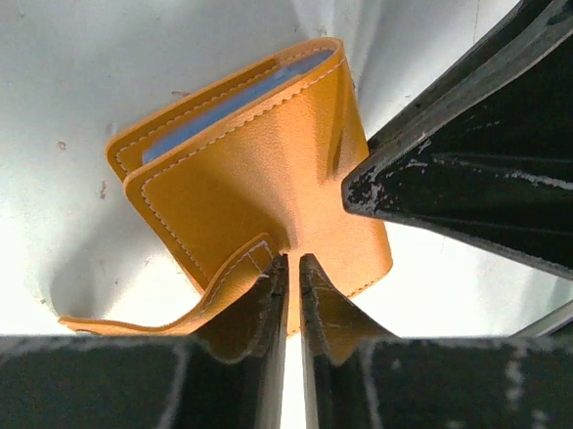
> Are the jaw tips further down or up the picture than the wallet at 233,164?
down
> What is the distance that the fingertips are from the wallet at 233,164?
0.046 m
